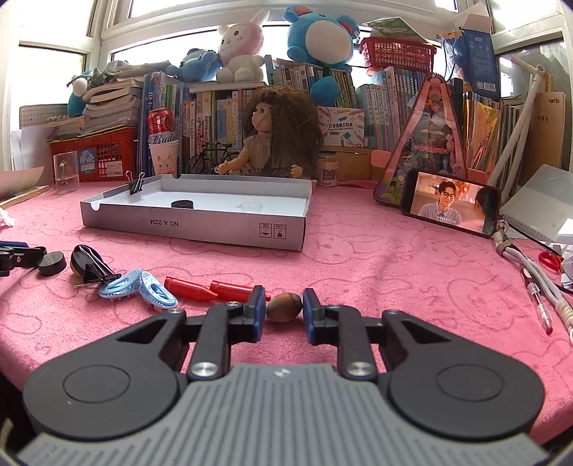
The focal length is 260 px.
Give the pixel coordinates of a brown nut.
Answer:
(284, 307)

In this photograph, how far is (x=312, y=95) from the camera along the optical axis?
60.6 cm

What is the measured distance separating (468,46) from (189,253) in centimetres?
84.0

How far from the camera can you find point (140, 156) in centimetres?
65.7

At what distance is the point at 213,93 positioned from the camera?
631 millimetres

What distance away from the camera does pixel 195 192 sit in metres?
0.49

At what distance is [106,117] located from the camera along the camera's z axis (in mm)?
590

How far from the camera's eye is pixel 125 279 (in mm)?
177

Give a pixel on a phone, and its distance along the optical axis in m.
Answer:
(449, 203), 0.364 m

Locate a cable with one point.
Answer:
(545, 280)

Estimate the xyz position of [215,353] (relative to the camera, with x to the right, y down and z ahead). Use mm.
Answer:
(-18, 33, 63)

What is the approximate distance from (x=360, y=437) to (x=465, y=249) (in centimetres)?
32.9

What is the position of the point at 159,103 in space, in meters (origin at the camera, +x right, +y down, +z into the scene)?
(-0.335, -0.338, 0.611)

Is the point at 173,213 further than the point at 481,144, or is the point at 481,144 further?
the point at 481,144

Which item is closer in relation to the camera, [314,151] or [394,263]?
[394,263]

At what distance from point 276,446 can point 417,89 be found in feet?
2.52

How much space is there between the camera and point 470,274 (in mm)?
223

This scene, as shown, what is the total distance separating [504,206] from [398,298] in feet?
1.54

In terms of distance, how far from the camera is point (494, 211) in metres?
0.32

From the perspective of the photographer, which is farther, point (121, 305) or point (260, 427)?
point (121, 305)
